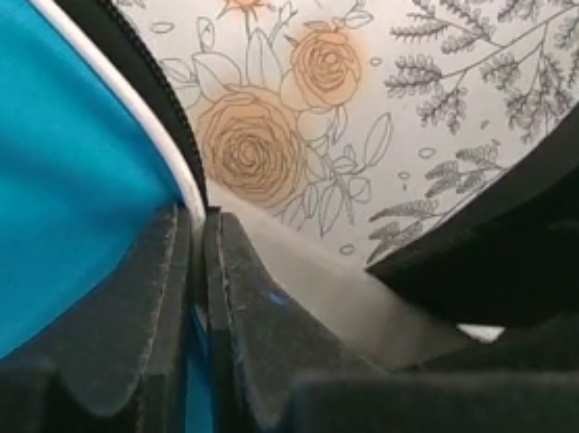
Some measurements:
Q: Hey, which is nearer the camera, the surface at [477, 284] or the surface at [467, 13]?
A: surface at [477, 284]
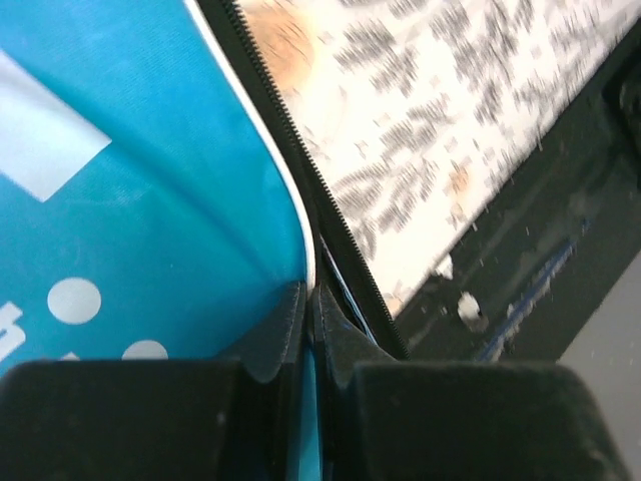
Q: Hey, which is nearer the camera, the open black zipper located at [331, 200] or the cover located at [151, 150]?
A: cover
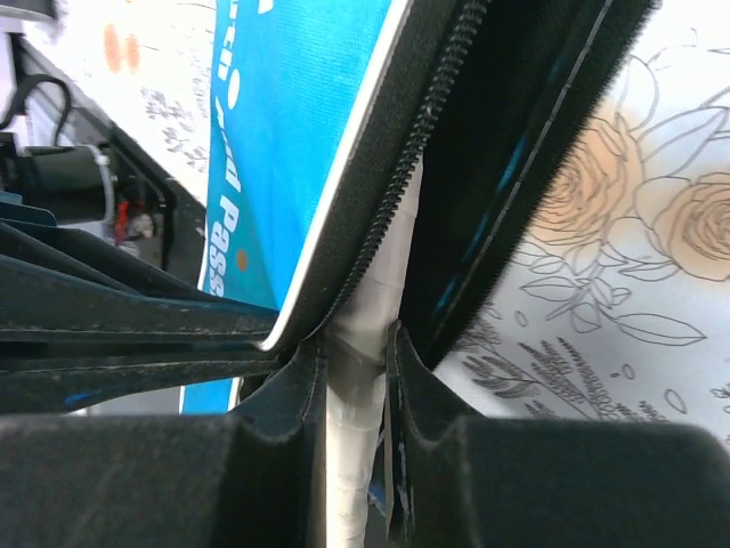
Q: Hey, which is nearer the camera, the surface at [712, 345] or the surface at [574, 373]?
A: surface at [712, 345]
